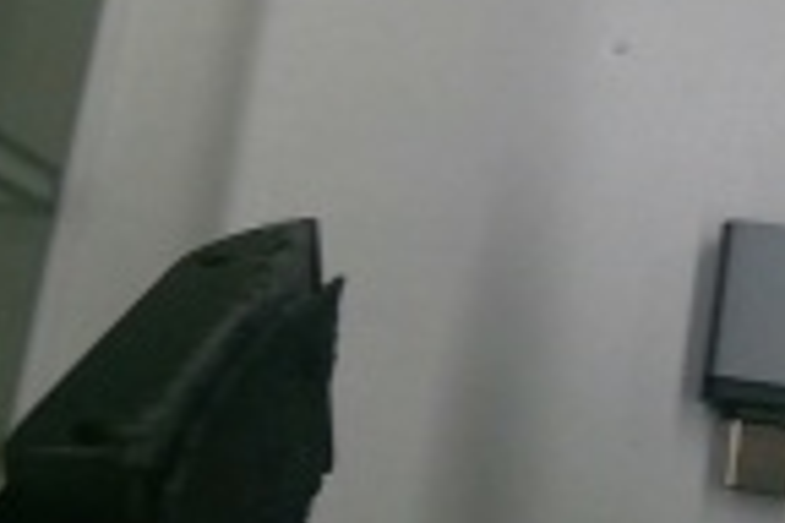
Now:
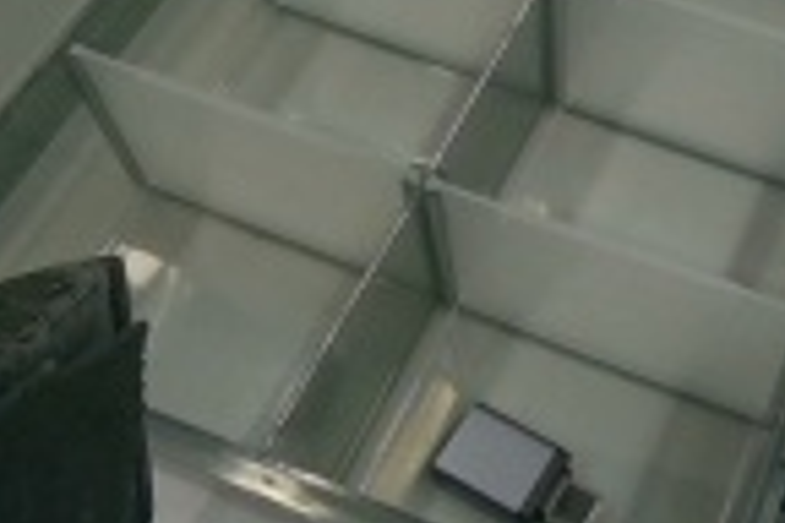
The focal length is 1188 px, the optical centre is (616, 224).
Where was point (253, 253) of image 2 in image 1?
out of view
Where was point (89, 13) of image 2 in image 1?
out of view
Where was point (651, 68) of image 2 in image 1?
out of view
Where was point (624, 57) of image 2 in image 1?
out of view
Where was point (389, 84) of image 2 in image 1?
out of view
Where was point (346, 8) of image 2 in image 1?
out of view
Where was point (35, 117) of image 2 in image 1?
out of view
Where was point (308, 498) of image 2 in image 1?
out of view
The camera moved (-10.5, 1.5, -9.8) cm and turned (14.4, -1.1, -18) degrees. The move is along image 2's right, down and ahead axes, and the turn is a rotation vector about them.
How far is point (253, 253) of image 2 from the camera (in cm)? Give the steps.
Match in image 1: out of view, so can't triangulate
Estimated depth ≈ 21.8 cm
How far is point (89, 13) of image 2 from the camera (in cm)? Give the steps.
Match in image 1: out of view, so can't triangulate
Estimated depth ≈ 19.7 cm
